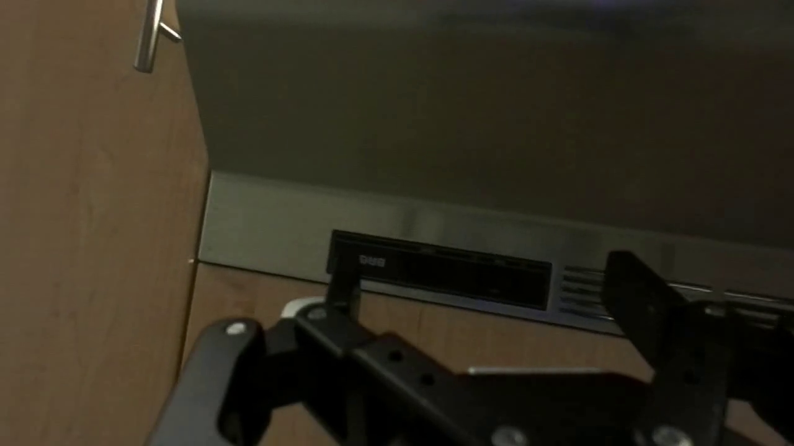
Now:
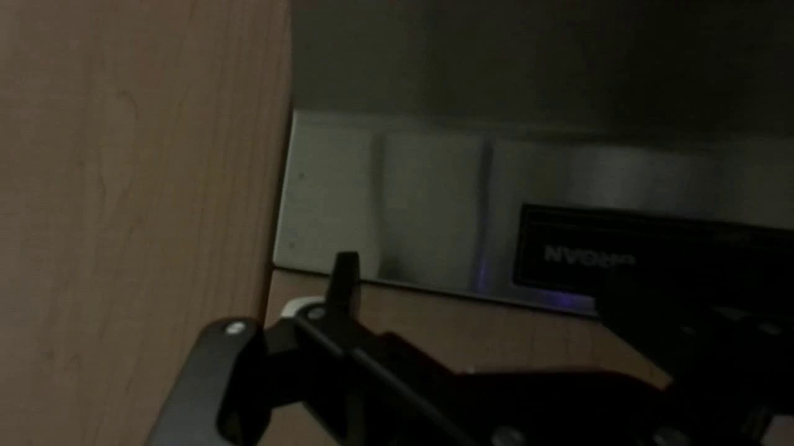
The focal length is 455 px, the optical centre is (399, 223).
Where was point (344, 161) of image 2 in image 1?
[241, 201]
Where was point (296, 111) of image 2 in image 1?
[214, 169]
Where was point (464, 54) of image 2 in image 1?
[296, 155]
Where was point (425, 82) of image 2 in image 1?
[281, 163]
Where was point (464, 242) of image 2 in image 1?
[304, 249]
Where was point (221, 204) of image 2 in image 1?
[167, 222]
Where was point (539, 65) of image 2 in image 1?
[332, 163]
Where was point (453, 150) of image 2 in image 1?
[300, 198]
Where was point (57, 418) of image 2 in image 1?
[61, 351]
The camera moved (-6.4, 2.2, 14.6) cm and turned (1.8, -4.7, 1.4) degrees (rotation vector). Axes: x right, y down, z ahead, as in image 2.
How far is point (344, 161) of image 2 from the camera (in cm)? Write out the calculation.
Match in image 1: (241, 201)
Lens distortion: small
Without the rotation = (241, 201) rotated by (-1.8, 4.7, -1.4) degrees = (282, 219)
Disparity in x = 282 − 344 = -62 px
Pixels from centre = 282 − 399 = -117 px
Depth = (focal length × move right − pixels from centre × move ahead) / disparity = (455 × (-6.4) − (-117) × 14.6) / (-62) = (-2912 − (-1708.2)) / (-62) = -1203.8 / (-62) = 19.4 cm
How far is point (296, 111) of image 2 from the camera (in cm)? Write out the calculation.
Match in image 1: (214, 169)
Lens distortion: small
Without the rotation = (214, 169) rotated by (-1.8, 4.7, -1.4) degrees = (256, 189)
Disparity in y = 189 − 111 = 78 px
Pixels from centre = 189 − 223 = -34 px
Depth = (focal length × move down − pixels from centre × move ahead) / disparity = (455 × 2.2 − (-34) × 14.6) / 78 = (1001 − (-496.4)) / 78 = 1497.4 / 78 = 19.2 cm
